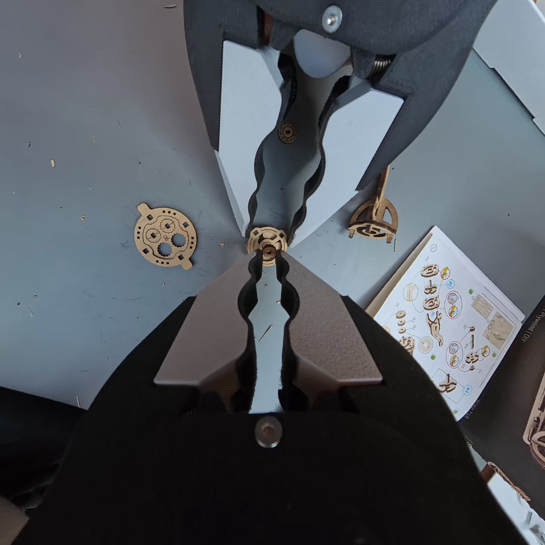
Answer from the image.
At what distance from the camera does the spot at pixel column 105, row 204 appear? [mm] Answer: About 153 millimetres
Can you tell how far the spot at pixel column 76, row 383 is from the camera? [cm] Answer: About 17.9 centimetres
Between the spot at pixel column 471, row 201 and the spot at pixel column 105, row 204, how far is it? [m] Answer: About 0.276 metres
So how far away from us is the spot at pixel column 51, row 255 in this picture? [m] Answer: About 0.156 metres
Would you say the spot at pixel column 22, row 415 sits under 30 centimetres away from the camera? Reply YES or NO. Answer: YES
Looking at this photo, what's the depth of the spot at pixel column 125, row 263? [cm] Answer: About 16.3 centimetres
